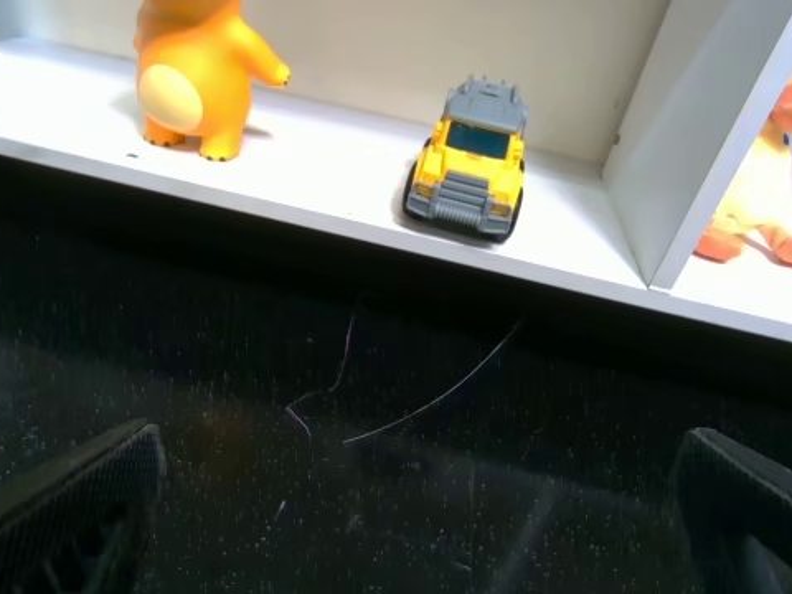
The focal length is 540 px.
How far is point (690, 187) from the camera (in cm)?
26.9
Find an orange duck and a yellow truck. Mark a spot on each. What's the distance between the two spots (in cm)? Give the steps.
Orange duck: pixel (197, 75), depth ≈ 29.2 cm
Yellow truck: pixel (472, 157), depth ≈ 27.7 cm
Difference across the image ≈ 15.7 cm
Depth difference = 29.2 − 27.7 = 1.5 cm
Distance = √(difference across the image² + depth difference²) = √(15.7² + 1.5²) = 15.8 cm
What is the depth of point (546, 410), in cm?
33.5
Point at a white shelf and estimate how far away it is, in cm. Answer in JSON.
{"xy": [579, 248], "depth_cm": 31.6}
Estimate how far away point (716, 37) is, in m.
0.28
